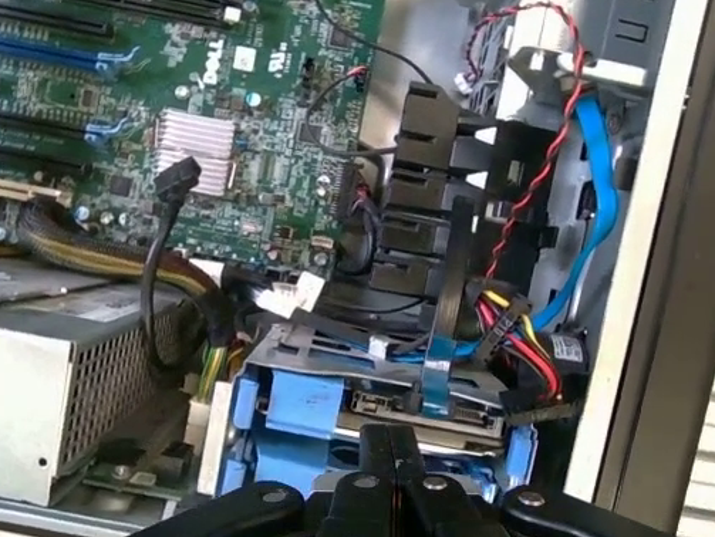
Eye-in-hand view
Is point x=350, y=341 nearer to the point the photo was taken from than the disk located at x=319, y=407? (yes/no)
No.
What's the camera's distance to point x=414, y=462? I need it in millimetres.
126 millimetres.
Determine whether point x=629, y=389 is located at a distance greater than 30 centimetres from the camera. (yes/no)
No.
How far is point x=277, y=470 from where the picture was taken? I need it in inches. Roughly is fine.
8 inches.
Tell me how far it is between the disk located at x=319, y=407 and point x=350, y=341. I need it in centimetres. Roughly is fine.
7 centimetres.
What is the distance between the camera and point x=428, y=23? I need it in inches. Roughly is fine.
14 inches.
